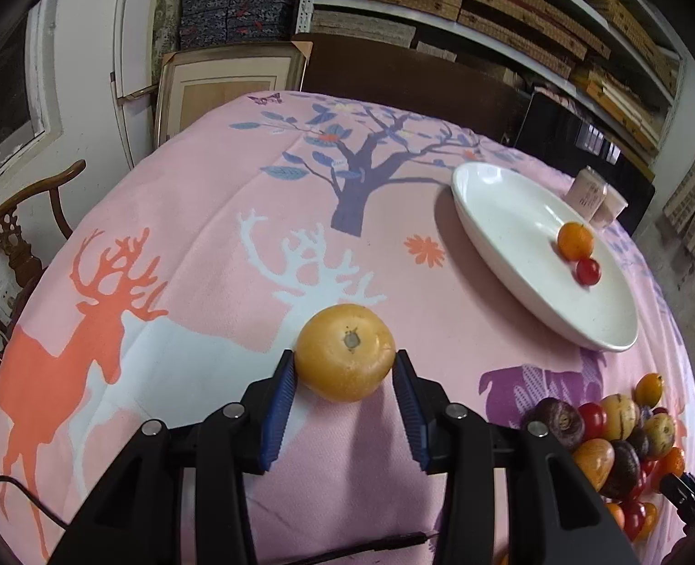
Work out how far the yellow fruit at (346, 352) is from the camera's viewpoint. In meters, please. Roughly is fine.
0.10 m
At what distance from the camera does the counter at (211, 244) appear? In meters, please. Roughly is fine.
0.16 m
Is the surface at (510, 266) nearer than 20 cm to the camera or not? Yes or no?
yes
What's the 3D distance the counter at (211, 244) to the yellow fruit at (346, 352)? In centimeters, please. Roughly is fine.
12 cm
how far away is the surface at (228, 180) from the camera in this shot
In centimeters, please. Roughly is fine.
21 cm
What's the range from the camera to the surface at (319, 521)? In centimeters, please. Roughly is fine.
9 cm
